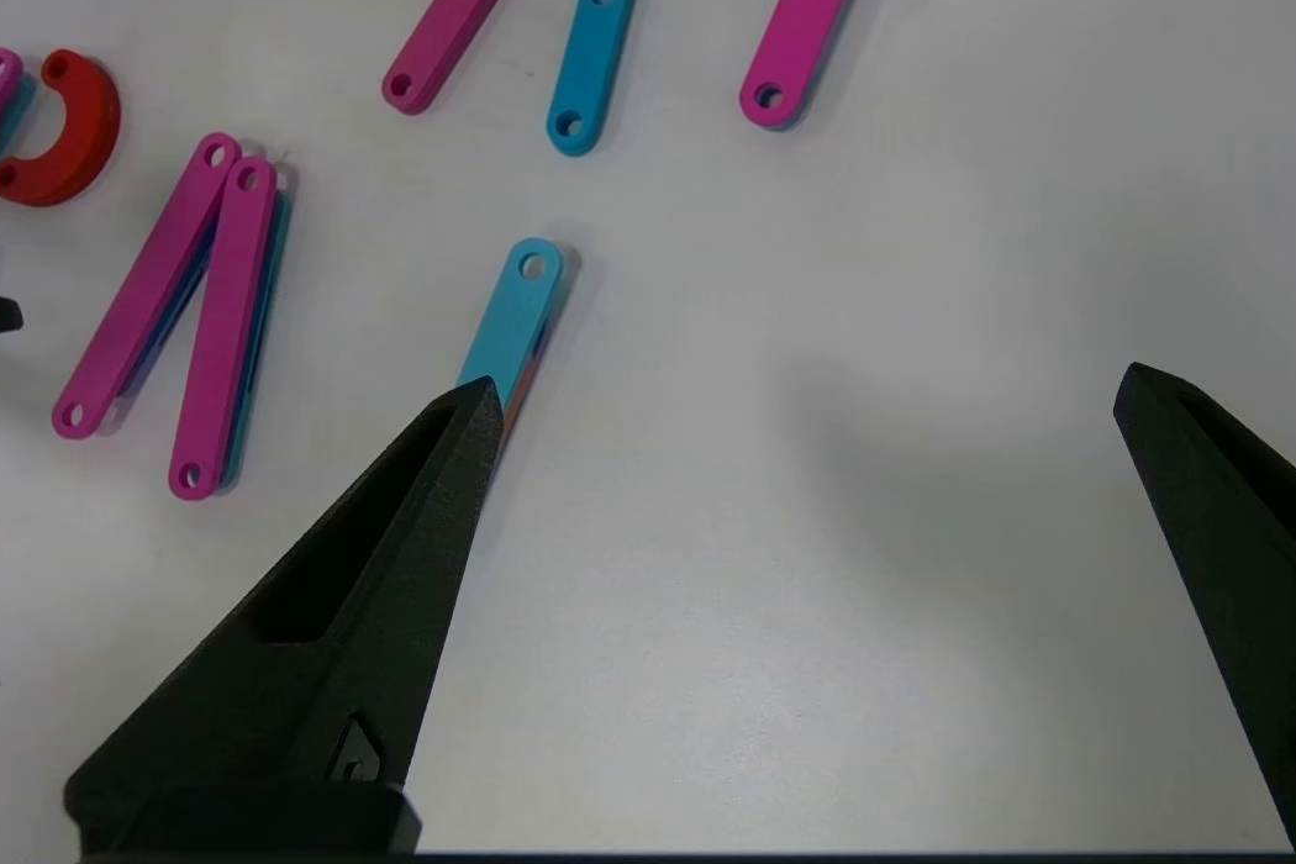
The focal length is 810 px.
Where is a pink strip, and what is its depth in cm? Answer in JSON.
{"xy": [125, 331], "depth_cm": 30.1}
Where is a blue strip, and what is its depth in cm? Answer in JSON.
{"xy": [509, 337], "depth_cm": 26.6}
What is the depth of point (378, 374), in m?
0.288
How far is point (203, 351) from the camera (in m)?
0.292
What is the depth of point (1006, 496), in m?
0.237
